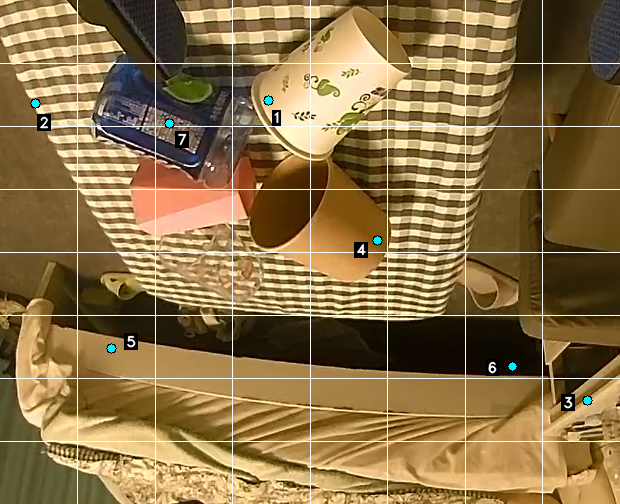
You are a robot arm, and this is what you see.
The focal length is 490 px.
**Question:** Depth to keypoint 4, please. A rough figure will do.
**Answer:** 39 cm

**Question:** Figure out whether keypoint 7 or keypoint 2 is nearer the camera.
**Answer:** keypoint 7

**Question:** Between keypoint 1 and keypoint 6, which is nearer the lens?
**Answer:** keypoint 1

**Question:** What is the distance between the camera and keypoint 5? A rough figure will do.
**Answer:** 154 cm

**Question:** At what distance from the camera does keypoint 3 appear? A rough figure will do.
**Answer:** 99 cm

